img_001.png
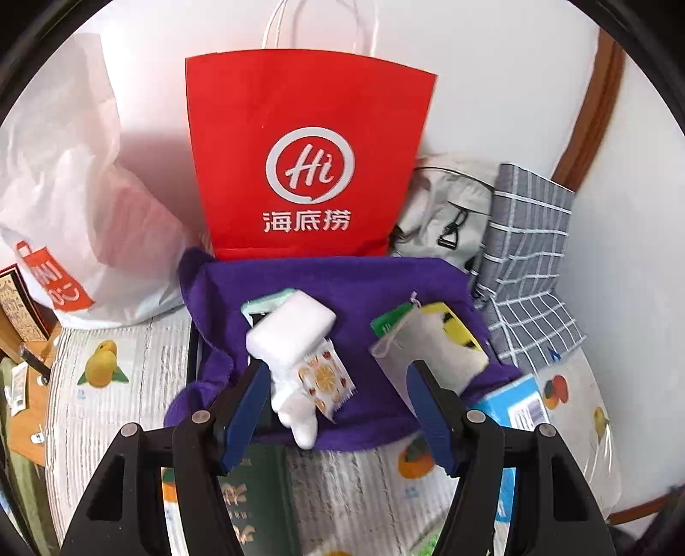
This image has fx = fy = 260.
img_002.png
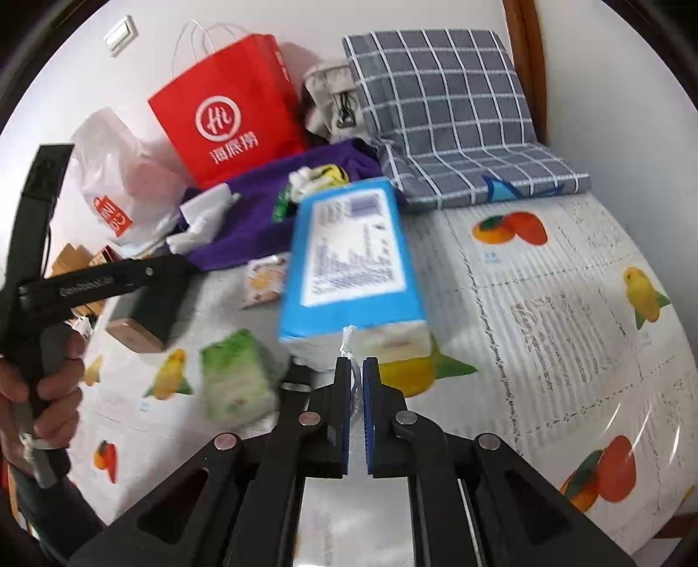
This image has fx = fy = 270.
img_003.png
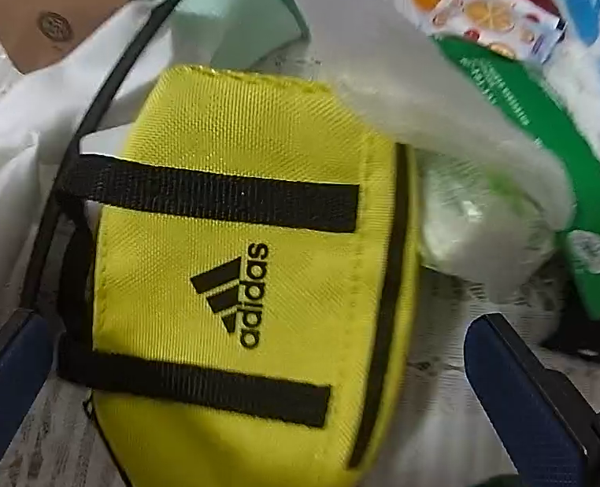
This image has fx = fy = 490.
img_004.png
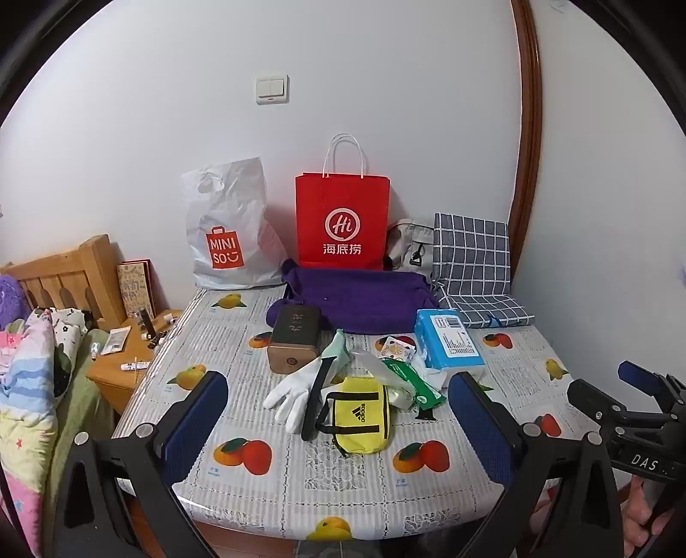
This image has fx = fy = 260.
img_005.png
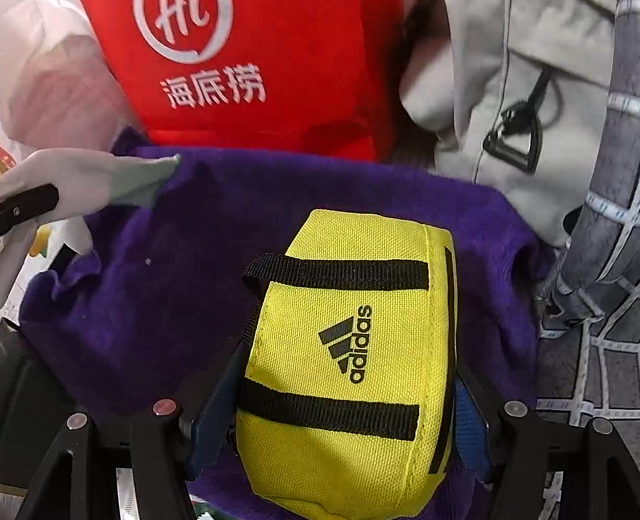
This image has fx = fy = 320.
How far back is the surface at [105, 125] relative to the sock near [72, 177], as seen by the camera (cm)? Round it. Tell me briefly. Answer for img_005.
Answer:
The gap is 9 cm.
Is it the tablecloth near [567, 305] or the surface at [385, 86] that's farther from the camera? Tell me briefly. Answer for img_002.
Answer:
The farther one is the surface at [385, 86].
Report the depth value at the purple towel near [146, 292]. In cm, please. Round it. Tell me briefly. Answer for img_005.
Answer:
The purple towel near [146, 292] sits about 21 cm away.
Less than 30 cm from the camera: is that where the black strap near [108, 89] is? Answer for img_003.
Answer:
yes
